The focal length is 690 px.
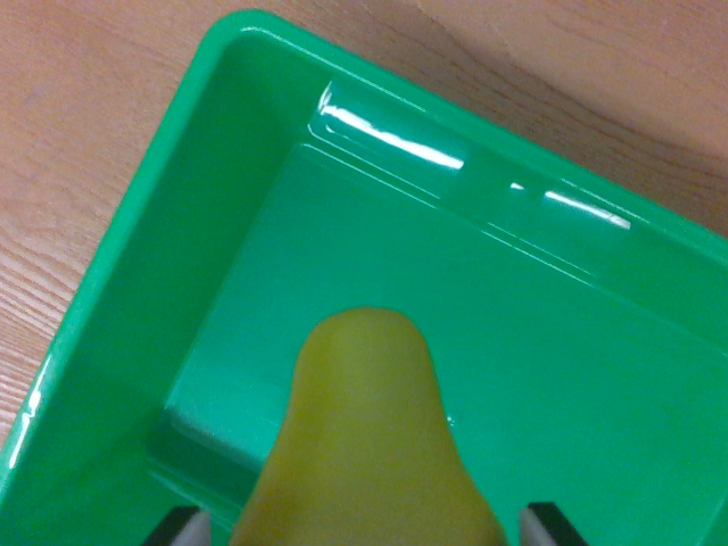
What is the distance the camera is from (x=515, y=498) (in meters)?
0.437

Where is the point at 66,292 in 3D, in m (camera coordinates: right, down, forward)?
(-0.198, 0.008, 0.460)

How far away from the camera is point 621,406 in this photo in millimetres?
434

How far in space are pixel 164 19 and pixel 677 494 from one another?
0.440 metres

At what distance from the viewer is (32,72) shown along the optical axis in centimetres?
45.6

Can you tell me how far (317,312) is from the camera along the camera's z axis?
443mm

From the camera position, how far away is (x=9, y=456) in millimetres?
327

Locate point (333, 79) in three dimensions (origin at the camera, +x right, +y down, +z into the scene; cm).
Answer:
(-1.6, -9.4, 32.4)

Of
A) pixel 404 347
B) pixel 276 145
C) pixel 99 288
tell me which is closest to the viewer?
pixel 404 347

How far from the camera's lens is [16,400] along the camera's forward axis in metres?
0.462

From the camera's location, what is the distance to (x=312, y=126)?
42.5 centimetres

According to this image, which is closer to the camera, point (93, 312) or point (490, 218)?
point (93, 312)

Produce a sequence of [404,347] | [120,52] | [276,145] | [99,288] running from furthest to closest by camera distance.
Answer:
[120,52], [276,145], [99,288], [404,347]

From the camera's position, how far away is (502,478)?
0.438 m

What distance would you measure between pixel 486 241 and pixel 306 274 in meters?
0.116

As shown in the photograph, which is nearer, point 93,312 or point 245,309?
point 93,312

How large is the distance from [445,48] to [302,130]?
4.15 inches

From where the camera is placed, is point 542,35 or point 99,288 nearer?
point 99,288

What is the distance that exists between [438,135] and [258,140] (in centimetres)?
11.5

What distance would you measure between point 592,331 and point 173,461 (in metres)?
0.279

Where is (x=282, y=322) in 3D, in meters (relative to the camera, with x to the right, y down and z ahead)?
(-0.055, 0.027, 0.444)

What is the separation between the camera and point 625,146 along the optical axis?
17.23 inches

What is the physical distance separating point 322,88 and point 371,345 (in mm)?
228
